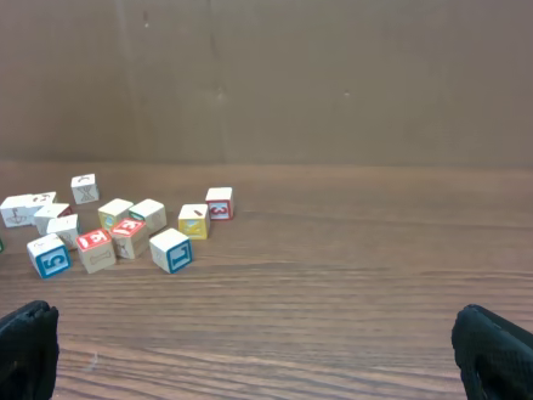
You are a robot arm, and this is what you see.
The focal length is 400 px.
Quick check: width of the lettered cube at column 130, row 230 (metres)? 0.035 metres
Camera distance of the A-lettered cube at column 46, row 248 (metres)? 0.401 metres
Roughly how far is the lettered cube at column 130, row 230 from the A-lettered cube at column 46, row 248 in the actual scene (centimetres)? 8.3 centimetres
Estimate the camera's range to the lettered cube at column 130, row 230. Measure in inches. 16.7 inches
